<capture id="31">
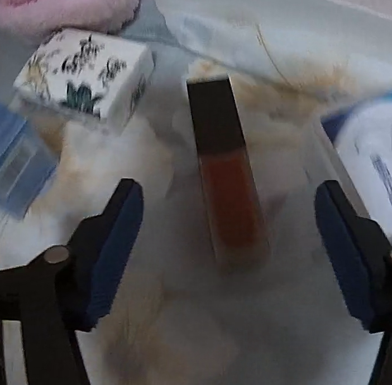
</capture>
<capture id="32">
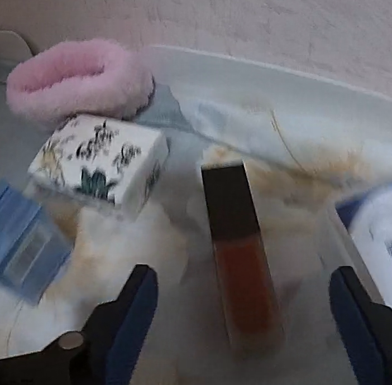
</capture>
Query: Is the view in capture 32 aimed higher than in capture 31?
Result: yes
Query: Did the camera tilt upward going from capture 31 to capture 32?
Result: yes
